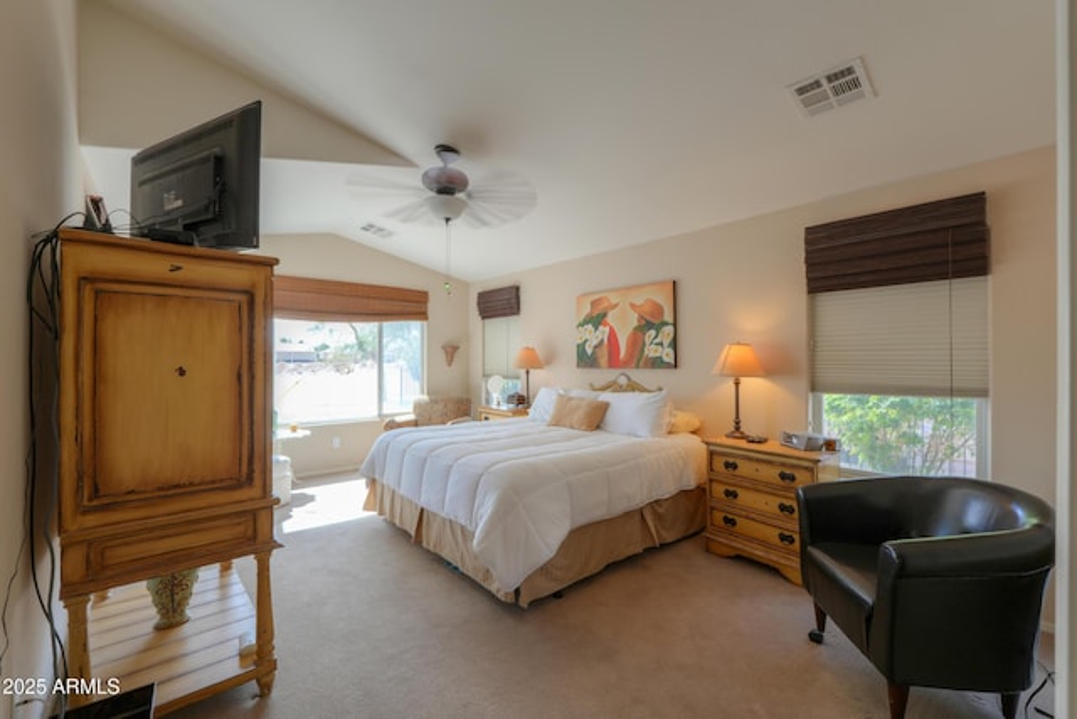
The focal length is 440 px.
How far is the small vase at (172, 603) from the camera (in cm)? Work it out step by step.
Endpoints: (172, 573), (172, 628)
Physical size: about 24.3 cm
Size in pixels = 628 - 573 = 55 px
Distance = focal length * physical size / size in pixels = 440 * 24.3 / 55 = 194.4 cm
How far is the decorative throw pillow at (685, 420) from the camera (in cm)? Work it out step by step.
Endpoints: (669, 421), (702, 422)
Physical size: about 26.4 cm
Size in pixels = sqrt((702 - 669)^2 + (422 - 421)^2) = 33 px
Distance = focal length * physical size / size in pixels = 440 * 26.4 / 33 = 352.0 cm
